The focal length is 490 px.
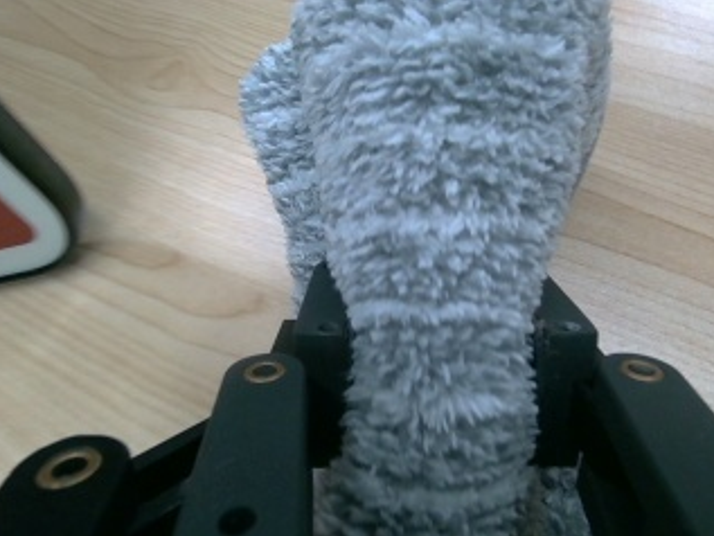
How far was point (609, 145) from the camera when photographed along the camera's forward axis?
14.1 centimetres

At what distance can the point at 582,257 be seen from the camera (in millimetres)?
134

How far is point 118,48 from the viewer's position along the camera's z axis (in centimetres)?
19.2

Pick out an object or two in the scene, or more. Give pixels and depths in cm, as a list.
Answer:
- cloth [449, 167]: 7.0 cm

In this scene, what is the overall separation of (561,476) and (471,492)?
0.058 ft

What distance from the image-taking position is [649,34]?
14.8 cm

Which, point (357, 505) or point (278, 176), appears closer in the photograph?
point (357, 505)

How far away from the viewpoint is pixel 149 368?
14.7 centimetres

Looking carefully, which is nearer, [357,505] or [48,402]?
[357,505]

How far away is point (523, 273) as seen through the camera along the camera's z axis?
0.07m

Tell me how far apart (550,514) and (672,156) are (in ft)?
0.36

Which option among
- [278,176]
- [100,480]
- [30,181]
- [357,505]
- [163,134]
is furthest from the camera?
[163,134]

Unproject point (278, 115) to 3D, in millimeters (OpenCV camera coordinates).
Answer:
(-15, -29, 95)

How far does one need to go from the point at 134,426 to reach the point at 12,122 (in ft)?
0.29

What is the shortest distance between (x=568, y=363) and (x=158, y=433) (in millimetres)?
115

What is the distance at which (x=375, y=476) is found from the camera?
76 millimetres

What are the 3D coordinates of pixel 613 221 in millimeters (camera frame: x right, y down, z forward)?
(73, -13, 134)

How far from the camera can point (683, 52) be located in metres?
0.14
